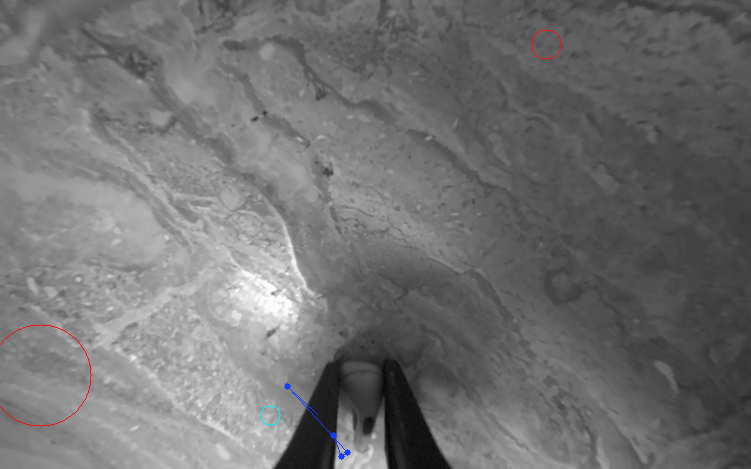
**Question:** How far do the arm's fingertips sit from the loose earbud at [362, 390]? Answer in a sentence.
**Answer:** Distance is 6 mm.

